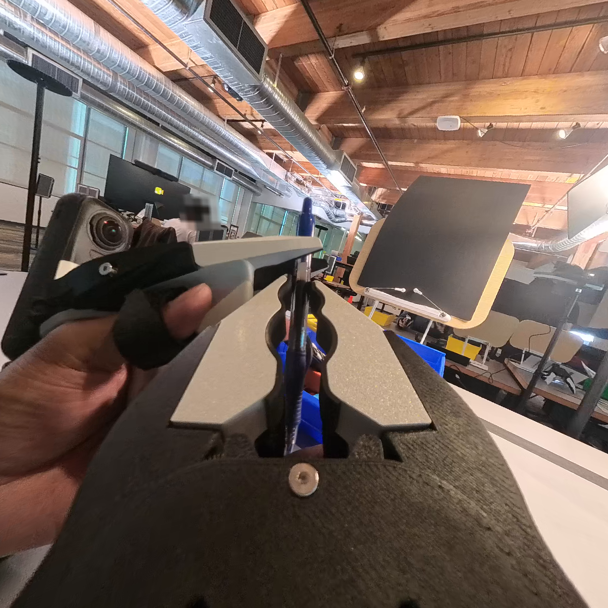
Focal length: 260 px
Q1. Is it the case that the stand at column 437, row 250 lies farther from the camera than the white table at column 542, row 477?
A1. Yep

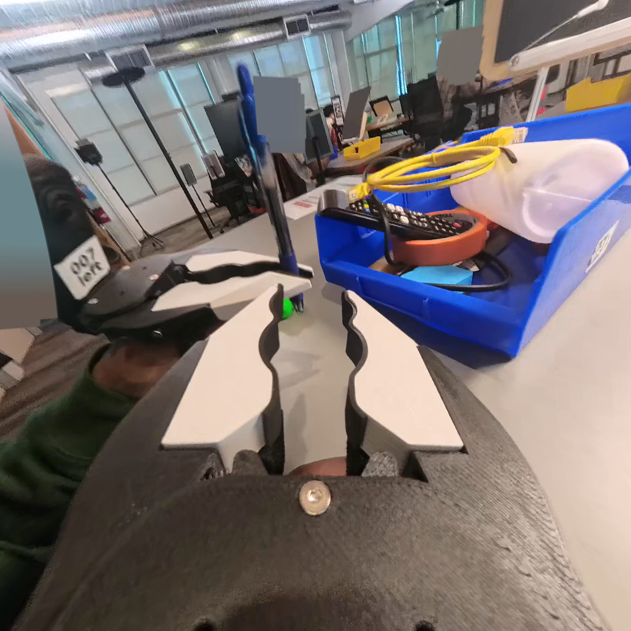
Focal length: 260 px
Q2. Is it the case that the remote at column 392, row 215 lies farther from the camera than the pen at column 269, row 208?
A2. Yep

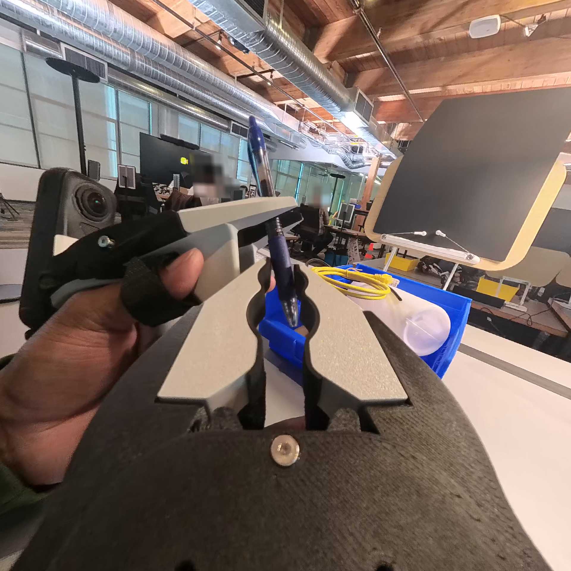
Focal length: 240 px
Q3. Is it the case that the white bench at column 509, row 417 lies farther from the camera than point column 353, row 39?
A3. Nope

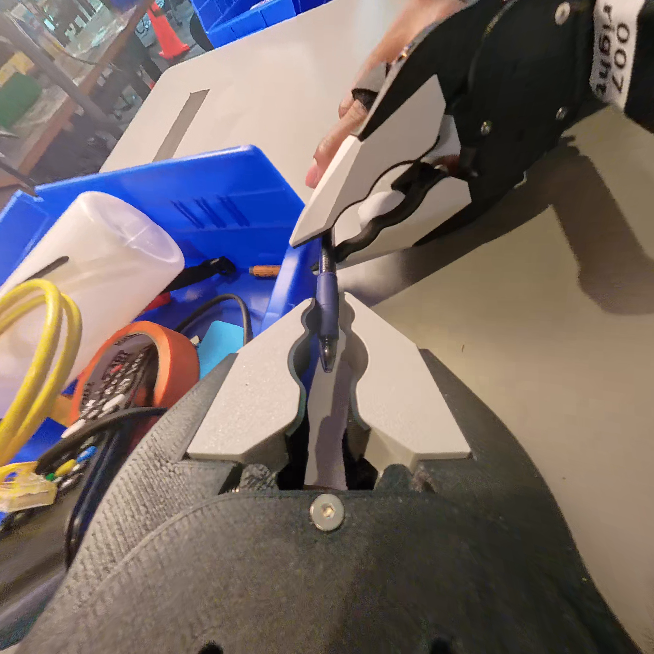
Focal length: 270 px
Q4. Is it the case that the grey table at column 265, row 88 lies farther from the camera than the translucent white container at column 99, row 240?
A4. Yep

